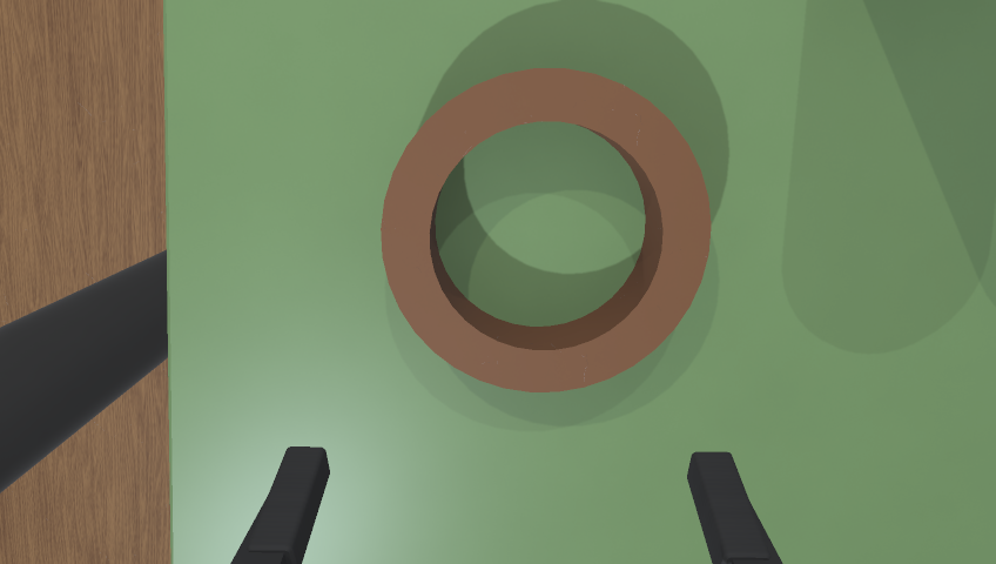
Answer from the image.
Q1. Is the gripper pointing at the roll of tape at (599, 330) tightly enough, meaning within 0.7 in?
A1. no

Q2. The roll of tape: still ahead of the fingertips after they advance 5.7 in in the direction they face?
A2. no

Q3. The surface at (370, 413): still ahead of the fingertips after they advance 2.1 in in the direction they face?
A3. yes

